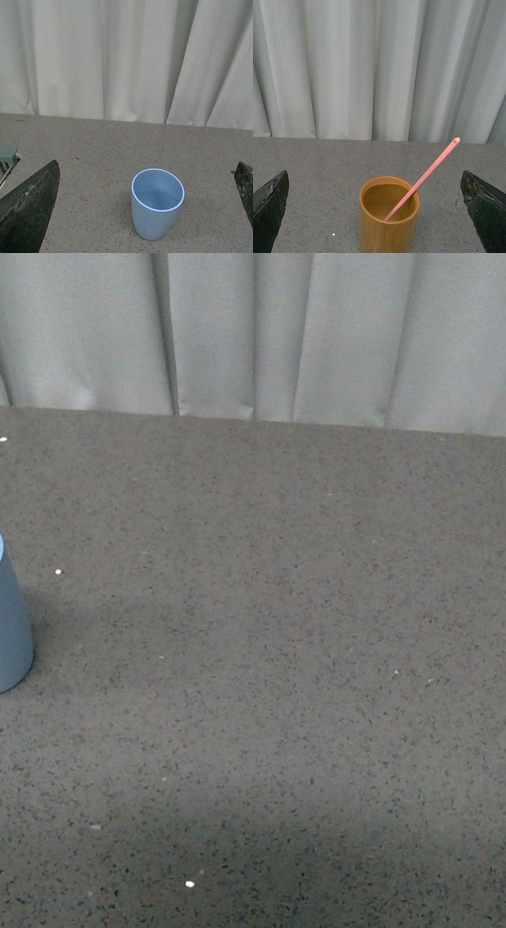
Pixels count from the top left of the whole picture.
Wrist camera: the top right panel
Query: Is the chopstick at <425, 177> inside 8.2 cm of the manipulator's finger tips? (yes/no)
Result: No.
Query: alignment move for the holder at <388, 227> (cm)?
Result: Right: 3.6 cm, down: 16.8 cm.
